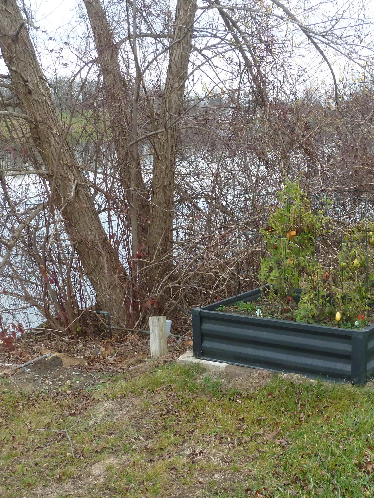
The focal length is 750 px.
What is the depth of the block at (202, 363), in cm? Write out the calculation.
Edges: (180, 355), (227, 366)
Real size: about 30.9 cm
Size in the image = sqrt((227 - 180)^2 + (366 - 355)^2) = 48 px
Depth = focal length * real size / size in the image = 750 * 30.9 / 48 = 482.8 cm
